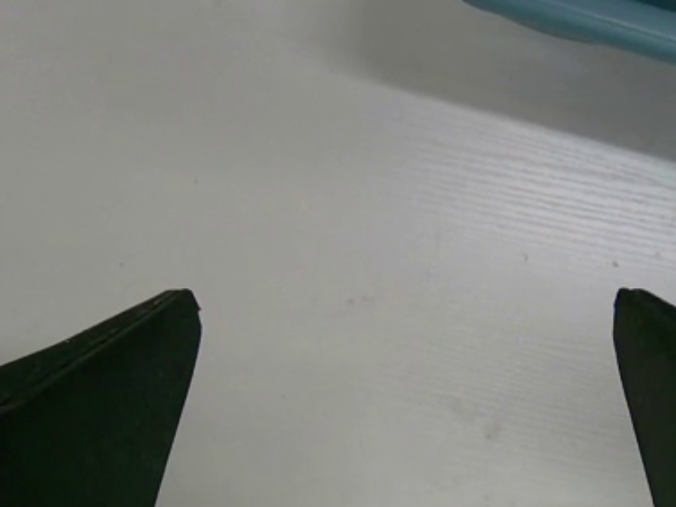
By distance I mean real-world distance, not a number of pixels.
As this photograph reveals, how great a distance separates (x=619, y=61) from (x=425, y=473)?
9.28 inches

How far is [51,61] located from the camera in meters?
0.352

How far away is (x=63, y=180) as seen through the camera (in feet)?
1.149

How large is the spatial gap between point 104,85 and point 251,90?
70 millimetres

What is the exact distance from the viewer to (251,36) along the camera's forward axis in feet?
1.159

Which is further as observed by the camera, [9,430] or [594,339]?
[594,339]

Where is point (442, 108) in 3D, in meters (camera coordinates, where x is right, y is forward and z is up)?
(0.053, 0.353, 0.074)

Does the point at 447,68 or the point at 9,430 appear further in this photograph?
the point at 447,68

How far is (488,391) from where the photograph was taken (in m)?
0.348

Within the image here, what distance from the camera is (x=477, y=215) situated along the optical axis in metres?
0.351

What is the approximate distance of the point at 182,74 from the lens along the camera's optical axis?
1.156ft

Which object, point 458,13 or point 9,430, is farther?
point 458,13

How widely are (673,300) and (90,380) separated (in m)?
0.320

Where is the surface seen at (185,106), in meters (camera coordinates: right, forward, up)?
(-0.073, 0.352, 0.072)

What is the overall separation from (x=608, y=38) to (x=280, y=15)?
165 millimetres

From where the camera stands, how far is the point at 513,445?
34.7 centimetres

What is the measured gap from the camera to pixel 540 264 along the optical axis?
350 mm

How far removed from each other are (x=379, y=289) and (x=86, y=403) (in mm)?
246

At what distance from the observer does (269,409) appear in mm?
347

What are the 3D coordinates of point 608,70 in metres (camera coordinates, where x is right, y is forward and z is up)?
(0.143, 0.354, 0.097)

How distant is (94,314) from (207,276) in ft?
0.179
